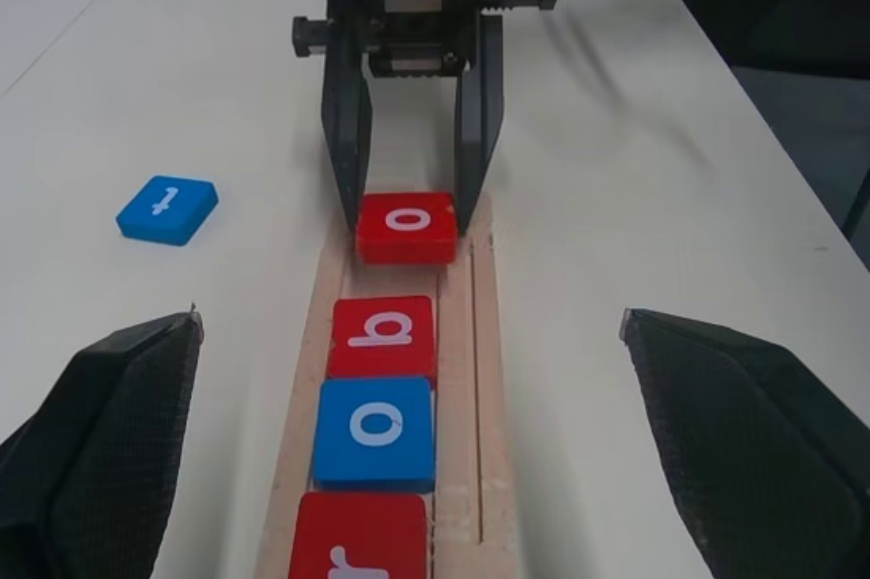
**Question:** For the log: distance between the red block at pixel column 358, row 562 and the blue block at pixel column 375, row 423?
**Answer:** Roughly 3.1 cm

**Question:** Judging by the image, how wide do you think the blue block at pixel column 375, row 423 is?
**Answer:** Roughly 2.7 cm

